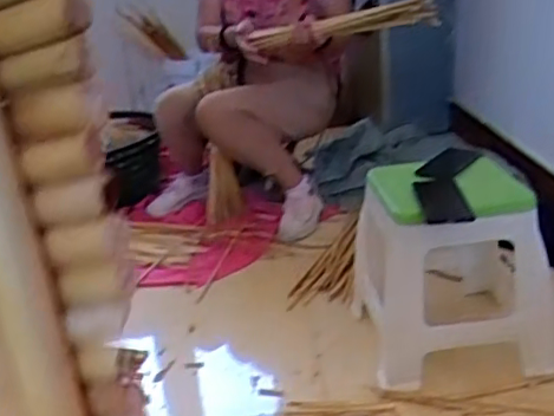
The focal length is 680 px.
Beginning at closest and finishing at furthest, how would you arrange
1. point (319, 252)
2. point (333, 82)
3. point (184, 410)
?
1. point (184, 410)
2. point (319, 252)
3. point (333, 82)

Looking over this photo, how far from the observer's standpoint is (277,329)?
1518 millimetres

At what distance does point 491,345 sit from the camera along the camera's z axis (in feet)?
4.173

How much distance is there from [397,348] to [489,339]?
0.174m

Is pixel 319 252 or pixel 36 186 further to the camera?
pixel 319 252

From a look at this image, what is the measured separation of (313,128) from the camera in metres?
2.263

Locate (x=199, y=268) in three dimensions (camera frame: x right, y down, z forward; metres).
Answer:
(-0.208, 0.162, 1.813)

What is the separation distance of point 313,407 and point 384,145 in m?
1.457

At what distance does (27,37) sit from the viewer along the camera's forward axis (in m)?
0.113

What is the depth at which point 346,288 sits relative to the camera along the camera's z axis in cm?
163.3

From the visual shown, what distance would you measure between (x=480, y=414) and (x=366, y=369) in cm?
26.1

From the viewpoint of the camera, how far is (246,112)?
1897 millimetres

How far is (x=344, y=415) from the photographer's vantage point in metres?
1.213

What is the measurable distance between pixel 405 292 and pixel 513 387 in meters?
0.253

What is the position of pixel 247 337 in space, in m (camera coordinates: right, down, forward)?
(-0.065, 0.286, 1.509)

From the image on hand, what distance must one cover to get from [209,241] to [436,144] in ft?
4.099

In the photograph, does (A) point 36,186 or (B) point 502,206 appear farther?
(B) point 502,206

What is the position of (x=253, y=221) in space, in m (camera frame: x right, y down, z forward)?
(-0.070, 0.040, 2.020)

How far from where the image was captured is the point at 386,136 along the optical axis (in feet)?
8.114

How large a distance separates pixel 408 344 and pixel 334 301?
36.0 centimetres

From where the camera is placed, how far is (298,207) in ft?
6.472

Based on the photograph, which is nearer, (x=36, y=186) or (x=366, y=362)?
(x=36, y=186)

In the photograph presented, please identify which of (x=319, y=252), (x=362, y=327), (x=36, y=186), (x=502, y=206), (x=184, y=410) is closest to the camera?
(x=36, y=186)
